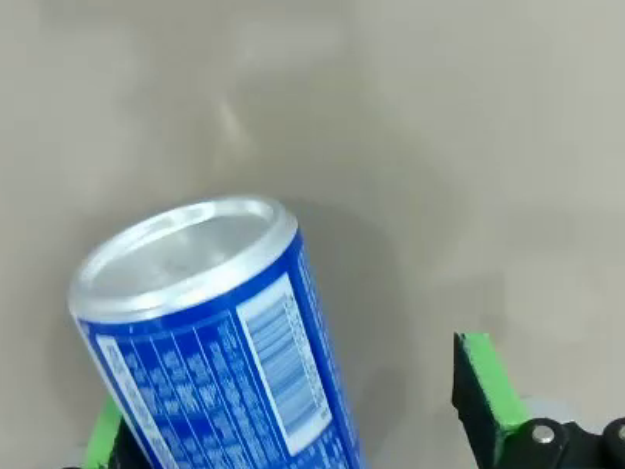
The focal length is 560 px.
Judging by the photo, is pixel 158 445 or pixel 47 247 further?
pixel 47 247

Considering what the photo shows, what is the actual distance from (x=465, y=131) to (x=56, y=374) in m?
0.138

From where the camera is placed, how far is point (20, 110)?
0.126 metres

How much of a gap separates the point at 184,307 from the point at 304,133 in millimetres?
64

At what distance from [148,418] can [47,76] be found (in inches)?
3.37

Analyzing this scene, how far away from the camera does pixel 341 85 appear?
141mm

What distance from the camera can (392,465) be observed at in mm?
188

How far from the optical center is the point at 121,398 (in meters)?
0.108

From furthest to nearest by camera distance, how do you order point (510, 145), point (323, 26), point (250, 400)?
point (510, 145), point (323, 26), point (250, 400)

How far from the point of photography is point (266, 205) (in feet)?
0.415

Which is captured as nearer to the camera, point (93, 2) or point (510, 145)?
point (93, 2)

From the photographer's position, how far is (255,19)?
13.2 cm

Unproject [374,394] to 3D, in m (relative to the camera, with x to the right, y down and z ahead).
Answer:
(0.020, 0.051, 0.175)

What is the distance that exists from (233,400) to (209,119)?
7.0 centimetres

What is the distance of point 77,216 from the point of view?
5.43 inches

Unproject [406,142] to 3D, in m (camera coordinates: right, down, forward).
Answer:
(0.026, -0.025, 0.150)

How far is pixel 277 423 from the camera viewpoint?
110mm

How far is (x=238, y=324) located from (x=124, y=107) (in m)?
0.066

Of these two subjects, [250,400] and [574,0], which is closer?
[250,400]

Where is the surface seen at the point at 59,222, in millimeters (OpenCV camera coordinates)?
(-67, -2, 137)

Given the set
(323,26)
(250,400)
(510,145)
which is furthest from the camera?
(510,145)

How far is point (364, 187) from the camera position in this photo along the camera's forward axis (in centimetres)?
15.2

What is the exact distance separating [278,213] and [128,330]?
0.134 feet
